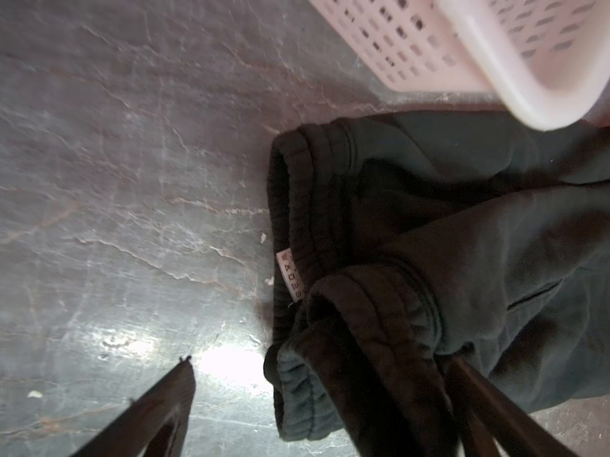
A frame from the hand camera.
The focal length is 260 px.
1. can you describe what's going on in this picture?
a dark piece of clothing with a gathered waistband lies bunched up on a shiny grey stone-like surface. part of a pale pink container with holes shows at the top right, and dark gripper fingers reach in from the bottom.
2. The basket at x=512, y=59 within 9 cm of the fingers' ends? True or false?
false
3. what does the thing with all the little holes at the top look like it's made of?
plastic
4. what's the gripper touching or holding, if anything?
seemingly the dark garment
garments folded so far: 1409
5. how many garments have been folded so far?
1409 garments
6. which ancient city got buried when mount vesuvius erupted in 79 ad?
pompeii was buried by the eruption, along with nearby herculaneum.
